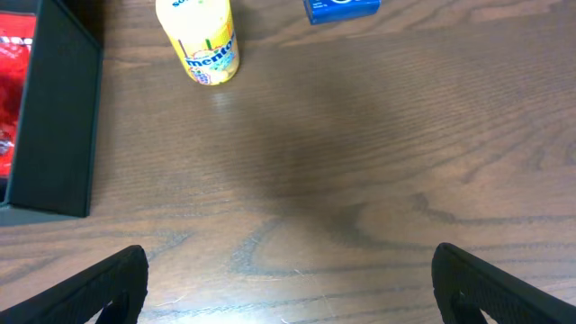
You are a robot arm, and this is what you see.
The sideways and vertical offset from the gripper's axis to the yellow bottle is 3 in left and 3 in up.
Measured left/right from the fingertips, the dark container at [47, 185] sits 7 in left.
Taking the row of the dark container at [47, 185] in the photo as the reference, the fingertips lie below it.
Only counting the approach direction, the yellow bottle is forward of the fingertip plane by 7 in.
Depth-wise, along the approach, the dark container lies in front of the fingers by 5 in.
